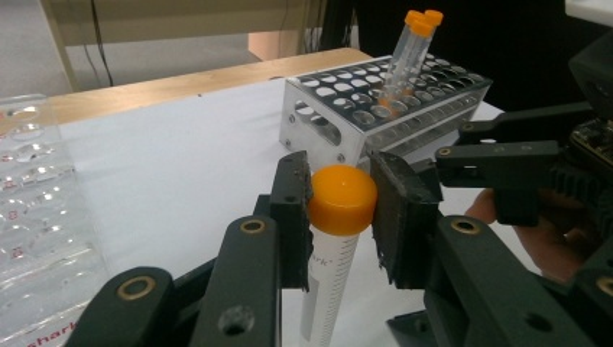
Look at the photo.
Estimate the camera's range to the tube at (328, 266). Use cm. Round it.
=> Its depth is about 11 cm.
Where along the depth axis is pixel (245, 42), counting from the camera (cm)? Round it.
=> Depth: 242 cm.
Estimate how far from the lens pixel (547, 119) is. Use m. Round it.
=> It's 0.15 m away.
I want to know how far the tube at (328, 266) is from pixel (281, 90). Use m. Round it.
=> It comes to 0.36 m.
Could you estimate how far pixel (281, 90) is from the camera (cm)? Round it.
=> Maybe 44 cm.
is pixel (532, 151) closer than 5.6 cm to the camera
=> no
